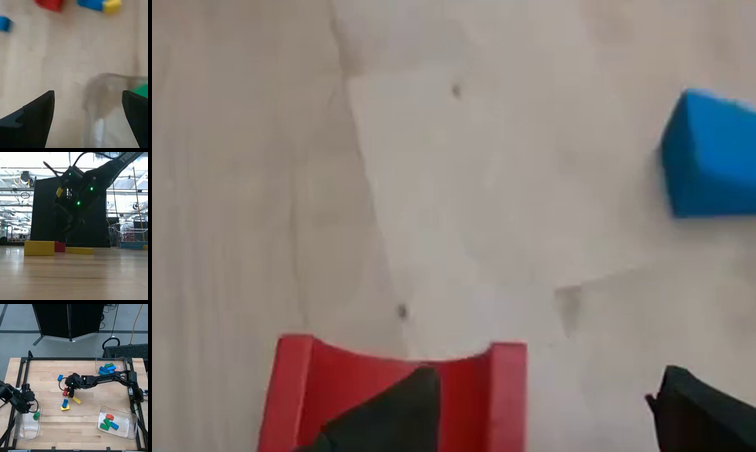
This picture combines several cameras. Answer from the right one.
How much do I need to move up or down, in my own frame, to center the gripper on the small blue block @ column 751, row 155? (in m)
up by 0.038
Is the small blue block @ column 751, row 155 on the gripper's right or left side?
right
How far ahead of your fingertips is the small blue block @ column 751, row 155, counting only the way the gripper faces? (in m) Just the number.
0.069
